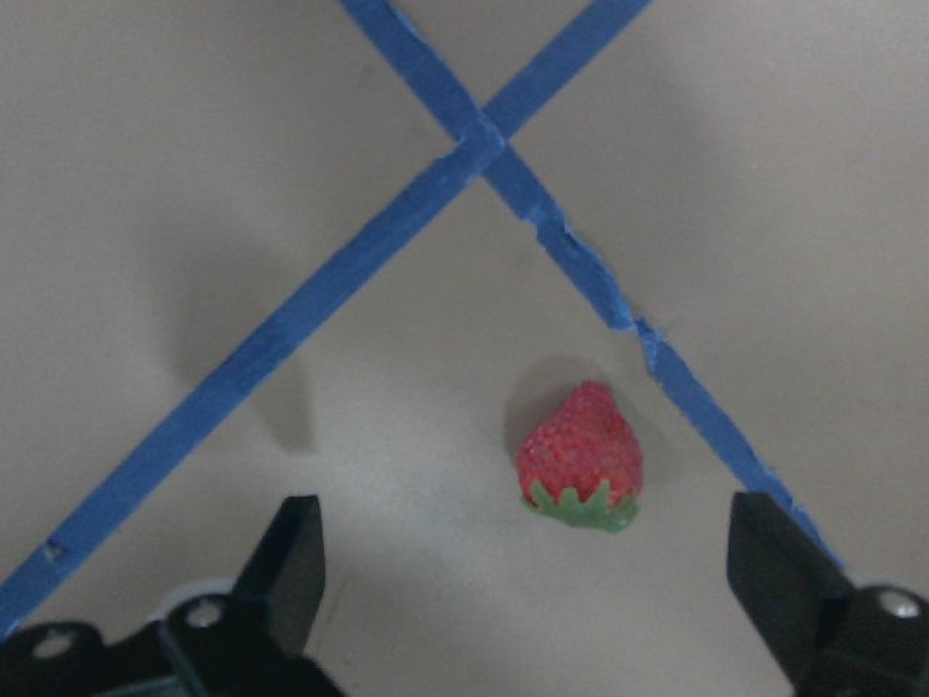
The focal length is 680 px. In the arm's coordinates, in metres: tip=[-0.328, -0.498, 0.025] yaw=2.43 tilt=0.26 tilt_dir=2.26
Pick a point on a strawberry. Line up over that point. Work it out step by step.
Strawberry: pixel (578, 463)
Going straight down, the gripper lands at: (496, 467)
Gap right in the image ≈ 0.014 m
Gap up in the image ≈ 0.010 m
Image right, in the arm's axes = (cos(yaw), sin(yaw)) = (cos(2.43), sin(2.43)) = (-0.757, 0.653)
Image up, in the arm's axes = (-sin(yaw), cos(yaw)) = (-0.653, -0.757)
Move = gap right * image right + gap up * image up = 0.014 * (-0.757, 0.653) + 0.010 * (-0.653, -0.757) = (-0.017, 0.002) m
Goal = tip + move = (-0.328, -0.498) + (-0.017, 0.002) = (-0.345, -0.496) m
Distance to move = sqrt((-0.017)^2 + 0.002^2) = 0.017 m
Lined up before moving (within 0.02 m)? 0.017 < 0.02, so yes
